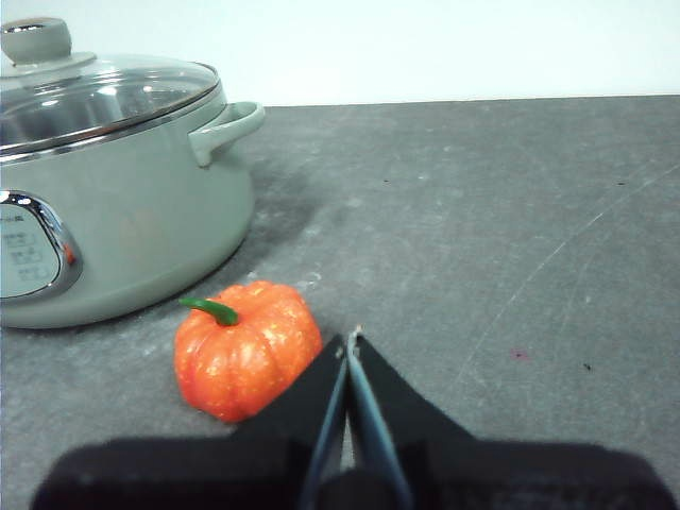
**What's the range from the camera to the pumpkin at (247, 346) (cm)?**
Approximately 24.6 centimeters.

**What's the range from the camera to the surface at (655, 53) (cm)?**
Approximately 63.5 centimeters.

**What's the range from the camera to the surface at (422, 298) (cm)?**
Approximately 34.4 centimeters.

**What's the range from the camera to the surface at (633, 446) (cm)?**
Approximately 23.3 centimeters.

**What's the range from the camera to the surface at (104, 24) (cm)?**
Approximately 82.6 centimeters.

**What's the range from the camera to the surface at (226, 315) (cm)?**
Approximately 25.6 centimeters.

